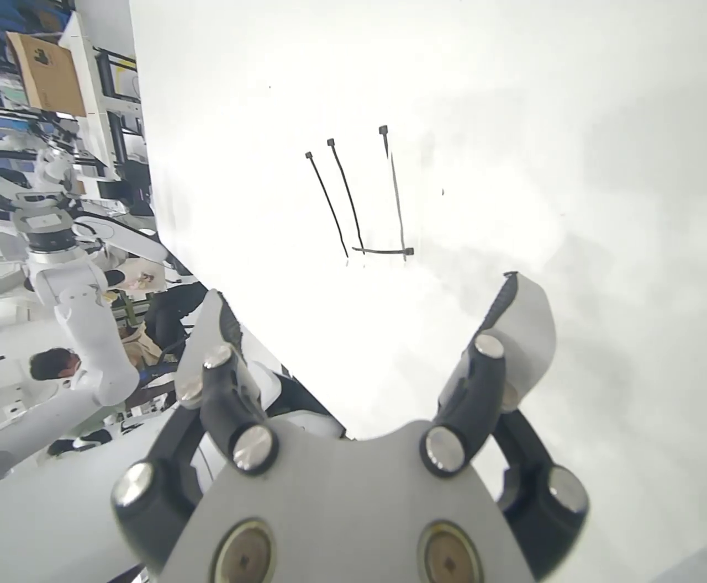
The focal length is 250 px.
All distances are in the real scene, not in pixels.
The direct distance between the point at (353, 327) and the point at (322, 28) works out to 0.280 meters.
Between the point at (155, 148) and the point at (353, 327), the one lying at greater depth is the point at (155, 148).
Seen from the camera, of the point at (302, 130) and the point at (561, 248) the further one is the point at (302, 130).
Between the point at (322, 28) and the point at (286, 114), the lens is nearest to the point at (322, 28).
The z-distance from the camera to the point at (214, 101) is 0.366 meters.
